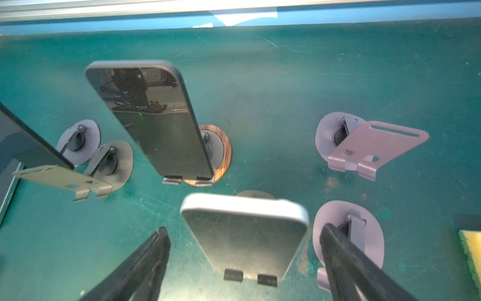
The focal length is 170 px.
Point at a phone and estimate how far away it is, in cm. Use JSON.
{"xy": [141, 88], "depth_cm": 12.4}
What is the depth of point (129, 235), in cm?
24.9
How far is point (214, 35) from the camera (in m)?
0.354
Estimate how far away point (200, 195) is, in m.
0.092
